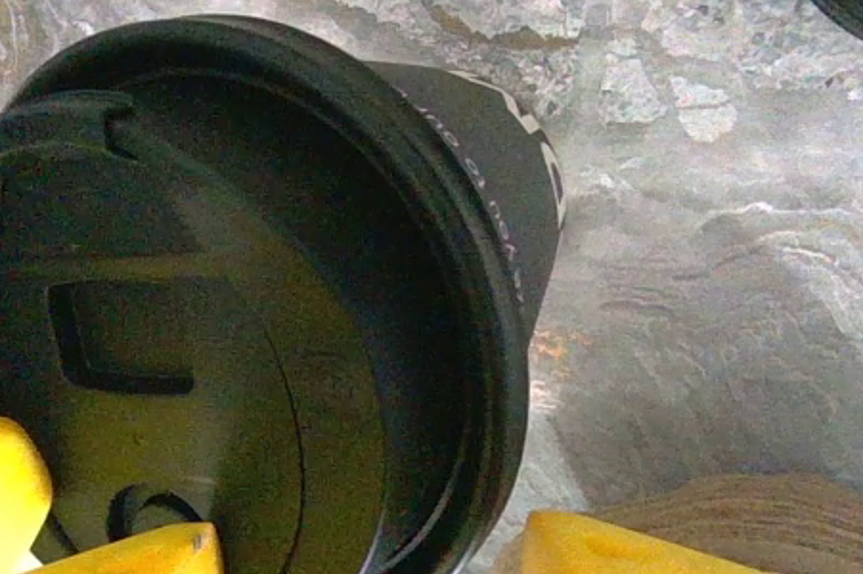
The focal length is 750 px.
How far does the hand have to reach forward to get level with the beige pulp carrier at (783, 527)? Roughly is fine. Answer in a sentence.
It's 3 cm.

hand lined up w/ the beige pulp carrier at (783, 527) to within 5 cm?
No

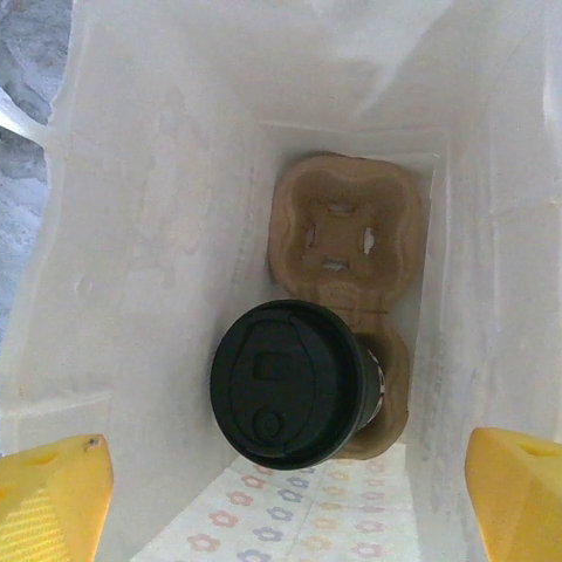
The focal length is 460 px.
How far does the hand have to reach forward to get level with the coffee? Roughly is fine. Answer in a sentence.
It's 11 cm.

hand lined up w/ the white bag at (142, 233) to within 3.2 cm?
No

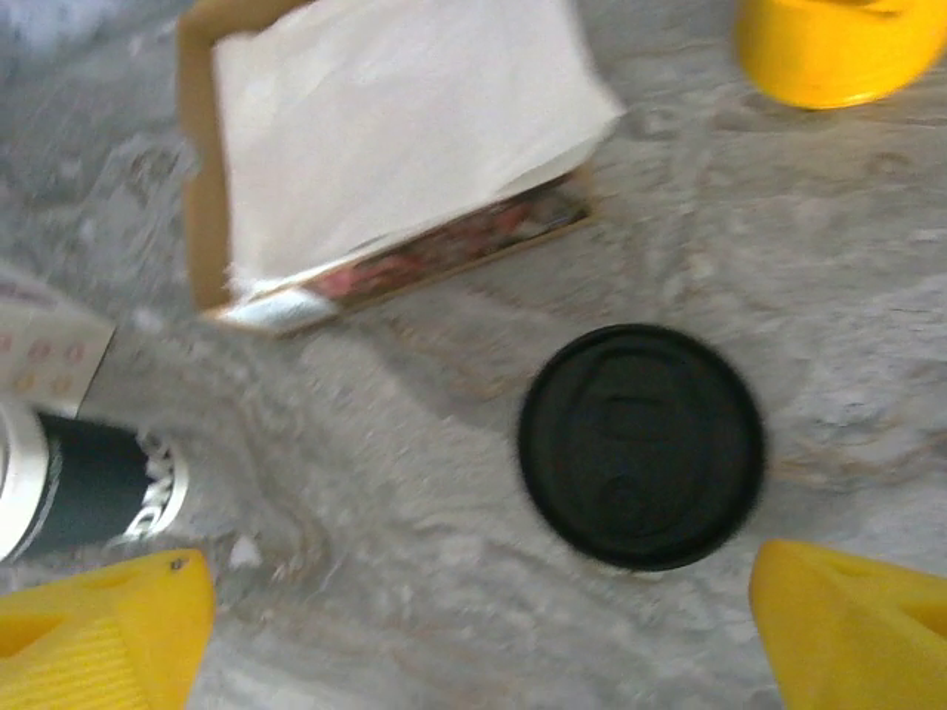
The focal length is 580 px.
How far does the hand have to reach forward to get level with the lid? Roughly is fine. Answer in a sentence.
It's 9 cm.

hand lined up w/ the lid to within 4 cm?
No

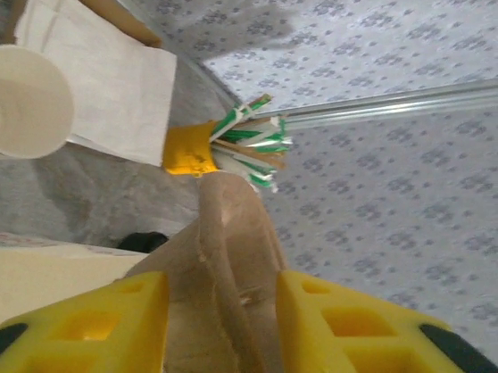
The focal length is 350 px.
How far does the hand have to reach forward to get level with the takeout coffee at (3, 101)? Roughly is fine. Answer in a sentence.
It's 27 cm.

